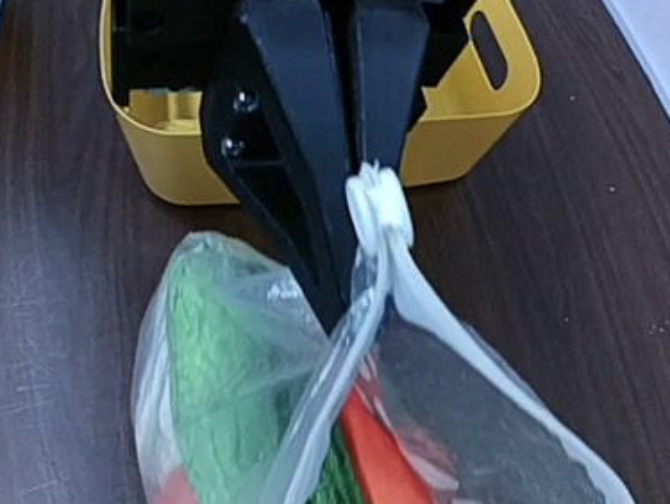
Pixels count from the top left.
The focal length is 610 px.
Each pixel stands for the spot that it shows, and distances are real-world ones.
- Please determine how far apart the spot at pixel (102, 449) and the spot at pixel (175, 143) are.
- About 21 cm
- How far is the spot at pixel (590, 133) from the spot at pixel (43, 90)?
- About 52 cm
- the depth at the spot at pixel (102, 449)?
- About 37 cm
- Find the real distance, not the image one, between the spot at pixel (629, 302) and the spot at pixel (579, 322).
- About 6 cm
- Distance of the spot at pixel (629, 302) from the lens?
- About 49 cm
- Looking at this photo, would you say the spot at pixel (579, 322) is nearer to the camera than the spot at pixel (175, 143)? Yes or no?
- No
